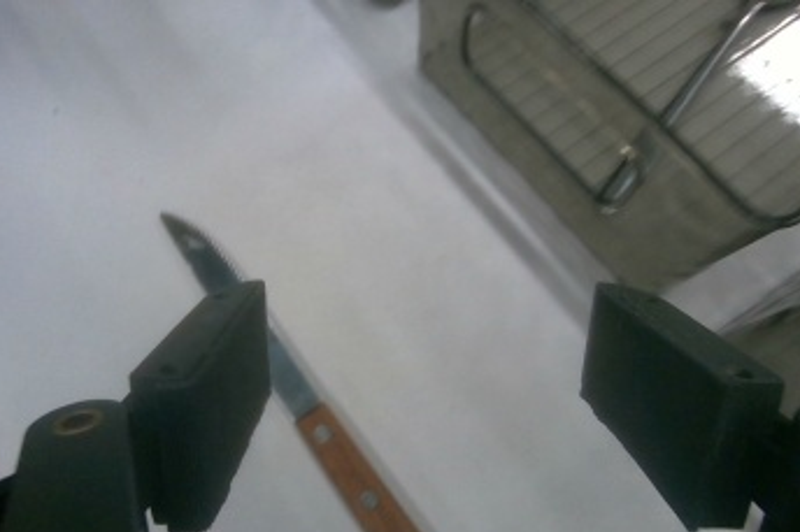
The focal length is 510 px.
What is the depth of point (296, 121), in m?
0.231
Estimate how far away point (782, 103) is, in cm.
22.2
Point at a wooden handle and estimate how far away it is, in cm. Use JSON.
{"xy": [389, 528], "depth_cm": 17.6}
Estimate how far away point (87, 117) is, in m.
0.236
